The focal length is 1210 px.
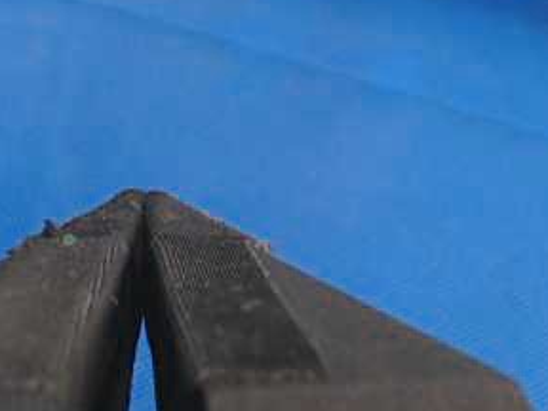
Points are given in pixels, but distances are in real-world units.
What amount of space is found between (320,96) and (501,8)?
0.062m

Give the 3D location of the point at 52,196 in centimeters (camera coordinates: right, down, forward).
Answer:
(-5.0, -0.2, 27.1)

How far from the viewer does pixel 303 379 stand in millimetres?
81

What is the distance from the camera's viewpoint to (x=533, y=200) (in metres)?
0.293

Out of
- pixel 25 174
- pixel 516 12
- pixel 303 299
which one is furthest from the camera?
pixel 516 12

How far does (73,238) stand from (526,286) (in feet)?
0.559

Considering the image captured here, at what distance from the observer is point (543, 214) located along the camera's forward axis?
0.956 feet

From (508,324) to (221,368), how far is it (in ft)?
0.645

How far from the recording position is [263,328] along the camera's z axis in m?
0.093

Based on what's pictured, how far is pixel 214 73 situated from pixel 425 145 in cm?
5.4

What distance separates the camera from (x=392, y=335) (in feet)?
0.302

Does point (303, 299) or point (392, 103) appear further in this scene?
point (392, 103)

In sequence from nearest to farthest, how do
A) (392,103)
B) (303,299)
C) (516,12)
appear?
(303,299) → (392,103) → (516,12)

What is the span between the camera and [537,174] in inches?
11.74

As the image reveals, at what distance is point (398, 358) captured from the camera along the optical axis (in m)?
0.086

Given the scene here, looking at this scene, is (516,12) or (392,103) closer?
(392,103)

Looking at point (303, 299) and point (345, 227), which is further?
point (345, 227)

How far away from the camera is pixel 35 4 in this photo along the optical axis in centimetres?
30.6

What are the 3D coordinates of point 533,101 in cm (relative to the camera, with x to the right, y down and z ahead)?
(6.5, -2.6, 31.2)

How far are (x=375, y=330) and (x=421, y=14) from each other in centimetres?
24.2

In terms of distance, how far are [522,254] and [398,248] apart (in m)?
0.028

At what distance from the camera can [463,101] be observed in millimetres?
309

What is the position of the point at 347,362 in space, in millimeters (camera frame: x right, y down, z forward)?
(5, 11, 85)
